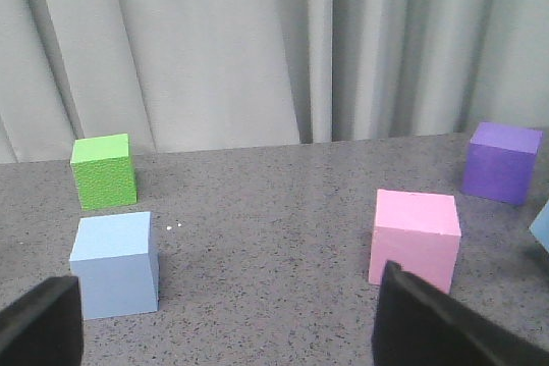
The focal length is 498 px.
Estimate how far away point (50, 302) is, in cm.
8.9
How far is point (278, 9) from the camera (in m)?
0.60
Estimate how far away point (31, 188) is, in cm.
61.0
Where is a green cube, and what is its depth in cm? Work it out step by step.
Location: (103, 169)
Edges: (98, 137), (108, 207)
Size in pixels = sqrt((108 - 98)^2 + (207 - 137)^2) = 71 px
Actual size ≈ 8.0 cm
Depth = focal length * actual size / size in pixels = 498 * 8.0 / 71 = 56.1 cm
